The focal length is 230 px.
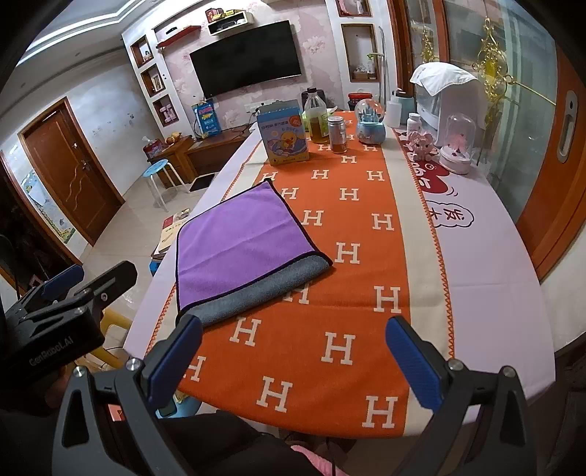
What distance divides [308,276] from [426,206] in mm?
319

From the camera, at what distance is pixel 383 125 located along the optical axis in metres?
0.605

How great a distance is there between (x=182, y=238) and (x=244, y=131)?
2.032 m

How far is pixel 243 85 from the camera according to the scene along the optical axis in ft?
5.971

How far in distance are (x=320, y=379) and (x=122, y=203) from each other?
12.214ft

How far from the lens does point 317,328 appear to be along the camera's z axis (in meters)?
0.327

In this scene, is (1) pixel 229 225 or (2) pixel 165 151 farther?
(2) pixel 165 151

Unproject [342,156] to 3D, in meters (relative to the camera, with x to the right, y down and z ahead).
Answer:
(0.148, -0.294, 0.634)

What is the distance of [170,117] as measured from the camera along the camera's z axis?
212.0cm

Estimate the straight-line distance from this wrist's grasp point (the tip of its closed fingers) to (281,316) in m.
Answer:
0.233

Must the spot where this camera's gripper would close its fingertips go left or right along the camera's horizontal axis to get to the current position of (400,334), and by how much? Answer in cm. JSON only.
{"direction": "right", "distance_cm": 4.9}

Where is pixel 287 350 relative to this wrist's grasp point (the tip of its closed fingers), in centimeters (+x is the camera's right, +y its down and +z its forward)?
(-1.1, 11.1, 18.3)

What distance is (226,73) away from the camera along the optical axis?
170.4 cm

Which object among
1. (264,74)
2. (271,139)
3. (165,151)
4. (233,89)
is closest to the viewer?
(271,139)

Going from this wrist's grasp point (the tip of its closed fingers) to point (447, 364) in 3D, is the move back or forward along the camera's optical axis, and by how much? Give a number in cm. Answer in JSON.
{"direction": "back", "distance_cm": 6.5}

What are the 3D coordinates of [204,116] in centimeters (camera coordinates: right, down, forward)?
(-104.1, -158.1, 211.3)

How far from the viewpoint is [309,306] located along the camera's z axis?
0.353m

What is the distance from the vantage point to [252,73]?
66.80 inches

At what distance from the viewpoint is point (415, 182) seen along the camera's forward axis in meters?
0.496

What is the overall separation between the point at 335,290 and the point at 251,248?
0.192 meters

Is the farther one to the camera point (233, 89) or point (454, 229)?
point (233, 89)

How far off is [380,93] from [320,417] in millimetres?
2301

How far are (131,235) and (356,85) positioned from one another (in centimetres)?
283.2

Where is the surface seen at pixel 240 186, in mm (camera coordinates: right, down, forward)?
(-157, -194, 630)

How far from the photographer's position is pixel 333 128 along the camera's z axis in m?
0.587

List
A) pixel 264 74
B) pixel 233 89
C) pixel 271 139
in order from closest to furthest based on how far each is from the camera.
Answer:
pixel 271 139 → pixel 264 74 → pixel 233 89
